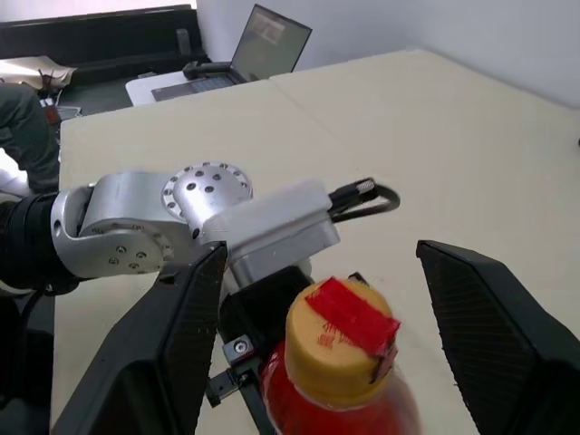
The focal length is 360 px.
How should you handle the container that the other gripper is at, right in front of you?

Close your fingers gently around it and keep it upright so that it isn't squashed or spilled.

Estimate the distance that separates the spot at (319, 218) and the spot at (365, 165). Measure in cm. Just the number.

37.2

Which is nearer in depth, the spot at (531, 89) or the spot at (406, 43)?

spot at (531, 89)

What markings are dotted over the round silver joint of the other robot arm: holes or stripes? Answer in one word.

Holes

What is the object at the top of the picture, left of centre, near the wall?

It is an open laptop.

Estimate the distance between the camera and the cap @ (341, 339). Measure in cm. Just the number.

9.0

